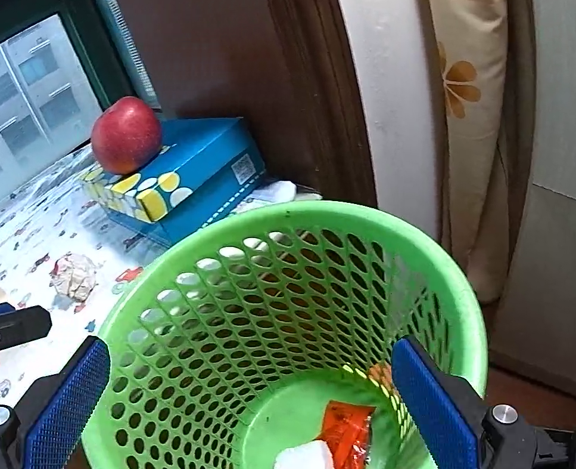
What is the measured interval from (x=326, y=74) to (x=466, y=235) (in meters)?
0.546

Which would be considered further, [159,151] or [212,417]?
[159,151]

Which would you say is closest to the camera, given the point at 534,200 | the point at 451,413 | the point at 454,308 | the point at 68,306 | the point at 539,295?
the point at 451,413

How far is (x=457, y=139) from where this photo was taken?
1.910 ft

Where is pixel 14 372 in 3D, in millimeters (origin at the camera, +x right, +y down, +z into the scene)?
(-312, 162, 315)

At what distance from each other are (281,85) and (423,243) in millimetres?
211

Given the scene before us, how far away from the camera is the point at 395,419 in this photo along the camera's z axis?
363mm

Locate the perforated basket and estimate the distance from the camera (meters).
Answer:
(290,369), 0.430 meters

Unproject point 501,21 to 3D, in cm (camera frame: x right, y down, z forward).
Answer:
(32.2, -30.8, 40.4)

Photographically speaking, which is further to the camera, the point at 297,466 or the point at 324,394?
the point at 324,394

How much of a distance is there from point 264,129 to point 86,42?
71.3cm

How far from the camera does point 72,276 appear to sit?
1.228 feet

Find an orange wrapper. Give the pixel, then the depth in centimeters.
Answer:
[346, 444], 34.5 centimeters

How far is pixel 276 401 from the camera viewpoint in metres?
0.427

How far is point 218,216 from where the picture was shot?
0.418 meters

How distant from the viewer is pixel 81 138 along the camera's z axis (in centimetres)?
88.4

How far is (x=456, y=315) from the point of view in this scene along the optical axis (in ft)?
0.666

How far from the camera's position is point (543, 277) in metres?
0.515

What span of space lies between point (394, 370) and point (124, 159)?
363 millimetres
